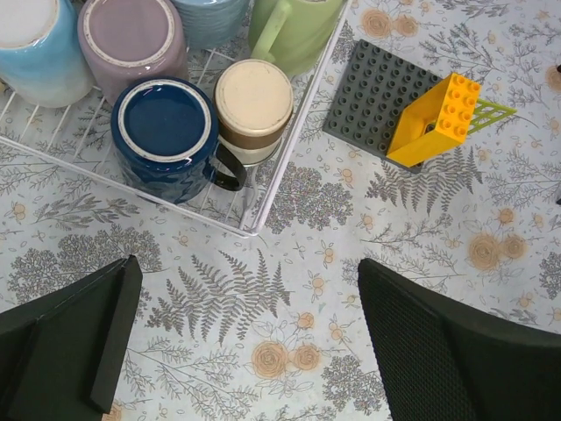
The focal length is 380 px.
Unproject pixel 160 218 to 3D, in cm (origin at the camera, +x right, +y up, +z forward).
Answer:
(-13.1, -0.9, 40.3)

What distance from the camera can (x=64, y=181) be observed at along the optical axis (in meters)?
0.387

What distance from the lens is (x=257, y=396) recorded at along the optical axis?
1.311 ft

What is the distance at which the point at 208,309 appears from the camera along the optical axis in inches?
15.78

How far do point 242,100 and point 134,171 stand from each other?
0.102 meters

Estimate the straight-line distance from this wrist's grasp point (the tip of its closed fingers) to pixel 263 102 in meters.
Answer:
0.191

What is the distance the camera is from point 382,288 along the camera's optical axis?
122 millimetres

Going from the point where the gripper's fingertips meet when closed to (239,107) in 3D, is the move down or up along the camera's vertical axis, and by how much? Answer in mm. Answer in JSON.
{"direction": "up", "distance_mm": 103}

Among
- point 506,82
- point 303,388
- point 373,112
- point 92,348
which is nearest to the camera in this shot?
point 92,348

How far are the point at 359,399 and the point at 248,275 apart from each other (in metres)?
0.185

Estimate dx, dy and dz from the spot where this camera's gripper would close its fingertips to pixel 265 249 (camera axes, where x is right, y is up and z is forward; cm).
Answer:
(-0.4, -2.3, 27.3)

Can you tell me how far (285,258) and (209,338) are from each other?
0.120 metres

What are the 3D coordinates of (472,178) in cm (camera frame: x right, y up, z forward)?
(23.9, 4.0, 48.6)

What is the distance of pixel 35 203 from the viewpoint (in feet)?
1.240

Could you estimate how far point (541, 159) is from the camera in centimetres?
51.1

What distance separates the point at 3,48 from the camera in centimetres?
26.5

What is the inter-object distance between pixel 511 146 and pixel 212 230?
0.396 meters

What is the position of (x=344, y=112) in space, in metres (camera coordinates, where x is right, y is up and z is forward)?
(0.074, 0.116, 0.454)

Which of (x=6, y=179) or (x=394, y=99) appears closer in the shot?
(x=6, y=179)

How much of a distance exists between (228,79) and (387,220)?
0.255 meters

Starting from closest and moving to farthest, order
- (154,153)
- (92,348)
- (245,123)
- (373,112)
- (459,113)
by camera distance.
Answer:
1. (92,348)
2. (154,153)
3. (245,123)
4. (459,113)
5. (373,112)

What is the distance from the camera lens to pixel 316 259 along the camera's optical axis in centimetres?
43.2

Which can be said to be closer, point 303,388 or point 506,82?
point 303,388

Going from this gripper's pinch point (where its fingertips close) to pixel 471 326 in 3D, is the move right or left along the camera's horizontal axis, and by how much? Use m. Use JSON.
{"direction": "right", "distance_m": 0.053}

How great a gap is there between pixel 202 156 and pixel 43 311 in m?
0.214

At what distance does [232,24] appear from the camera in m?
0.353
